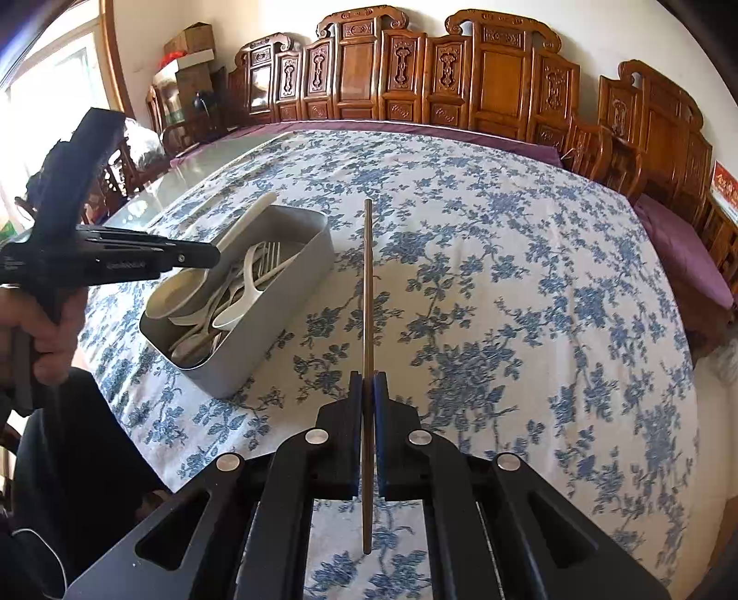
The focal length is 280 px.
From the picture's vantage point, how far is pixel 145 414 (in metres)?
0.20

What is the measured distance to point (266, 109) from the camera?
138.4 centimetres

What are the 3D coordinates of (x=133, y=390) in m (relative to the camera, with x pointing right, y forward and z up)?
(-0.252, 0.220, -0.085)

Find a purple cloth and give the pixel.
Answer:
(682, 240)

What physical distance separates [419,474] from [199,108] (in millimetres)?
2150

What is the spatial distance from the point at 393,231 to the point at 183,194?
1.773ft

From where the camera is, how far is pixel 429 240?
1.078ft

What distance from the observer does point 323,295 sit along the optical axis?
285 mm

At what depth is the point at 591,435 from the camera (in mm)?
165

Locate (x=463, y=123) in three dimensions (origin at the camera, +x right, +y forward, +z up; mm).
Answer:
(430, 1014, 839)

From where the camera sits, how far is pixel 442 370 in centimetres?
22.2

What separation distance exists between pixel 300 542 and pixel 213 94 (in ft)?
7.41

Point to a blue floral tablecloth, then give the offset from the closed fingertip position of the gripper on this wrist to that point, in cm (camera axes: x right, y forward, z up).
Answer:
(507, 276), offset (15.2, 15.4, 7.5)

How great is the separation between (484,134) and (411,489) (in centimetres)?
129.8

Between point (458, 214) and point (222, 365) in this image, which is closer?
point (222, 365)

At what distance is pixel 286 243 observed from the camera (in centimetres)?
33.8

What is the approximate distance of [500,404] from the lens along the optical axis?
0.20m

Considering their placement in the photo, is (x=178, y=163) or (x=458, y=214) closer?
(x=458, y=214)

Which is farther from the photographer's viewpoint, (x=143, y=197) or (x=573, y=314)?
(x=143, y=197)

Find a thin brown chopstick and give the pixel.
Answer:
(367,286)
